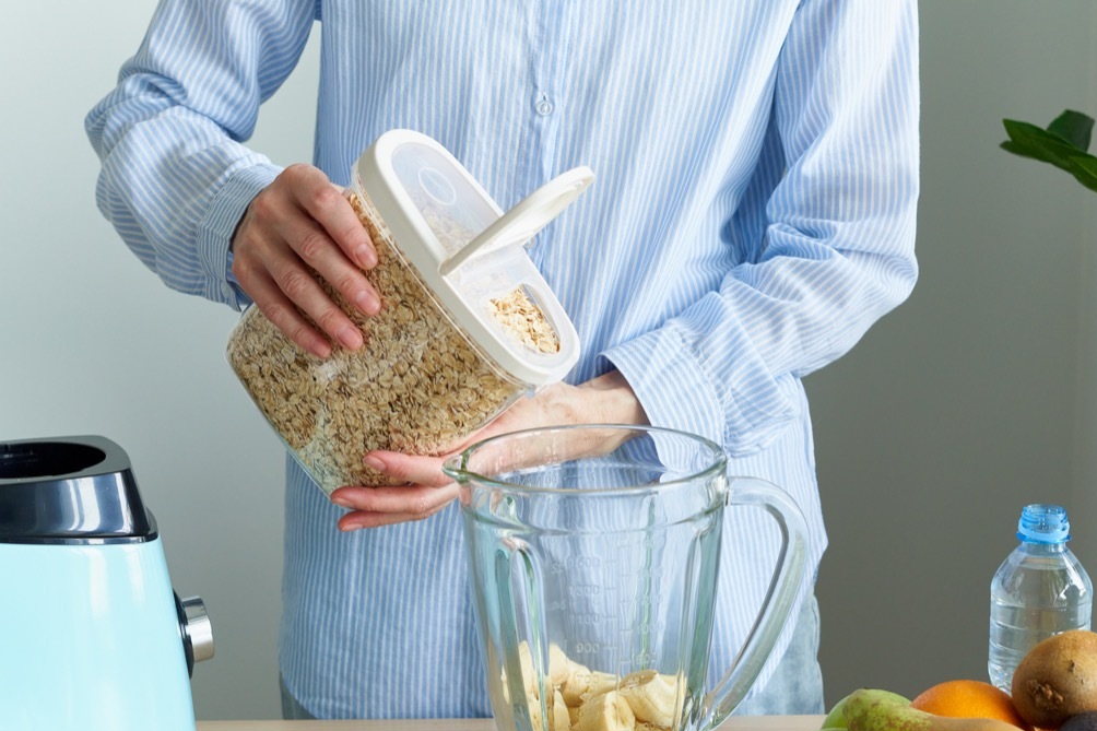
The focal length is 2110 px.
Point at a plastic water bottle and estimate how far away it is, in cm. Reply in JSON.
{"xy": [1036, 591], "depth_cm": 152.8}
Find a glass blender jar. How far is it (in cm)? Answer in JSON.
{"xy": [610, 615], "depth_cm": 115.2}
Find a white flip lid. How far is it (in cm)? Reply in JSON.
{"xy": [471, 245], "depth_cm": 109.3}
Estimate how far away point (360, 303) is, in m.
1.150
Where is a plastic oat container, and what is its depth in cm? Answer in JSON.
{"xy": [421, 323], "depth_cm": 114.7}
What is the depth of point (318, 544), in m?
1.544
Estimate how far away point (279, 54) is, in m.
1.578
